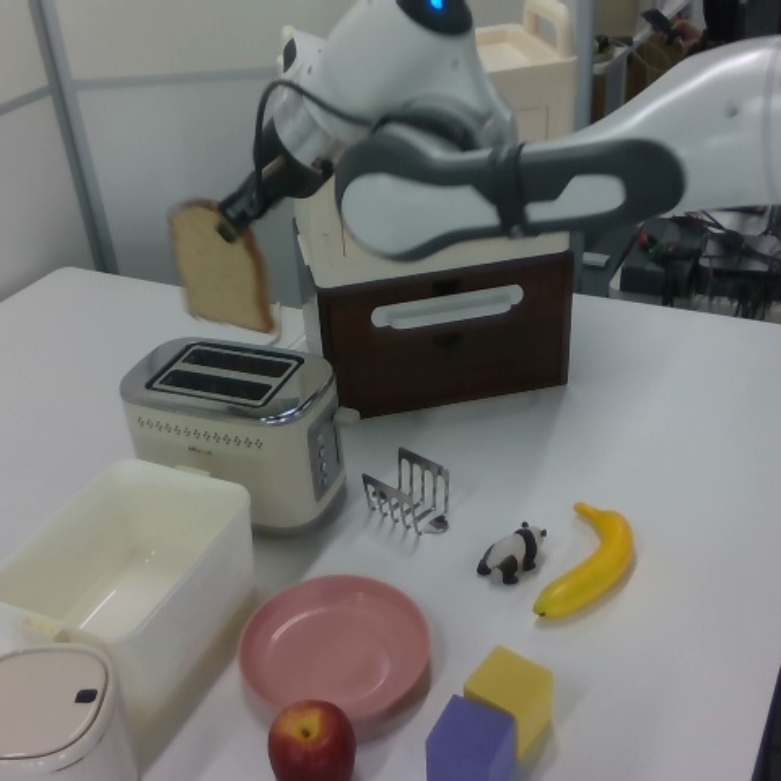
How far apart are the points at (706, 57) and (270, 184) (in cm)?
39.3
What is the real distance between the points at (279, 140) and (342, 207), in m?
0.155
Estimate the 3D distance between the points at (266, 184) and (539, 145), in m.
0.305
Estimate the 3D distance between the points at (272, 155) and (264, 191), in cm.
4.0
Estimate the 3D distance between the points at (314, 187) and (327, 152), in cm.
6.8
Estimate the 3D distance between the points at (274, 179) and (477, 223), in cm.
25.3
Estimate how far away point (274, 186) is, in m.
0.901
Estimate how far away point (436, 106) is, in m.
0.763
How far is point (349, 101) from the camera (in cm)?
79.1
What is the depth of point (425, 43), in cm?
73.3
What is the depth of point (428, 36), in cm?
73.0
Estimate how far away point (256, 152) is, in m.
0.900
